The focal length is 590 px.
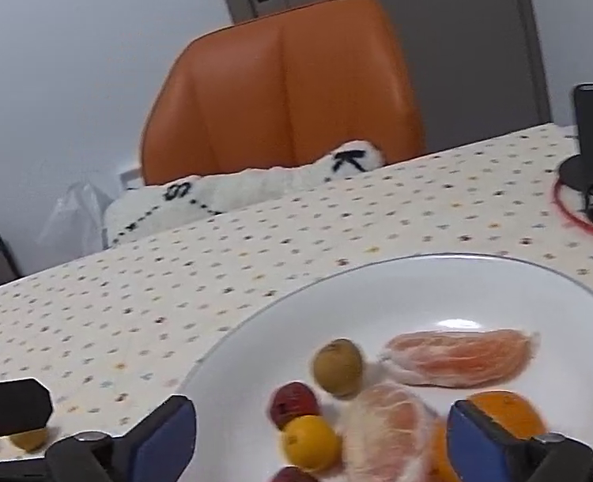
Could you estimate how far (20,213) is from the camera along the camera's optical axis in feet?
6.169

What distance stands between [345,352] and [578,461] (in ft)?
0.667

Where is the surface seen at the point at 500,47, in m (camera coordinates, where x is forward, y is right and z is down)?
(1.672, 0.618, -0.599)

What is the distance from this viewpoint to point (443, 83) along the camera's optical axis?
1722 millimetres

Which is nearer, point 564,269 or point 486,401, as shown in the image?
point 486,401

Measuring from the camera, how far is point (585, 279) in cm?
31.7

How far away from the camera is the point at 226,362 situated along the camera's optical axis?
0.971ft

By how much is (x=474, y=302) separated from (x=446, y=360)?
46 mm

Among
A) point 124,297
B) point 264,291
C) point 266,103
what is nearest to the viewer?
point 264,291

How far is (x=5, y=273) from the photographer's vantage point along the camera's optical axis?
1.891 m

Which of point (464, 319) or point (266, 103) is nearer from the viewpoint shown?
point (464, 319)

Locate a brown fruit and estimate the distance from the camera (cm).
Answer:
(338, 367), 27.9 cm

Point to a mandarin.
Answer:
[506, 409]

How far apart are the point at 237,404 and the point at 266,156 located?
66.6 cm

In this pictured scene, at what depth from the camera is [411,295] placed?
1.022 feet

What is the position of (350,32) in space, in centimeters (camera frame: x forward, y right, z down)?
(77.7, 7.3, -28.8)

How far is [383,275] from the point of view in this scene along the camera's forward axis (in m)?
0.321

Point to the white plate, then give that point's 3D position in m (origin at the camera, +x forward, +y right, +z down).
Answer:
(577, 299), at (0.248, 0.128, 0.026)

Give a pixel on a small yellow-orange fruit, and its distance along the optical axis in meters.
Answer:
(311, 442), 0.239 meters

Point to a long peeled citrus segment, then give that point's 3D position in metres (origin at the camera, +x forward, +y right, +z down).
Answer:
[375, 476], at (0.214, 0.030, 0.090)

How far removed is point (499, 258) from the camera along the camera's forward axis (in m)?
0.291

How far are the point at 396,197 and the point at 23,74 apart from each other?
1601 millimetres
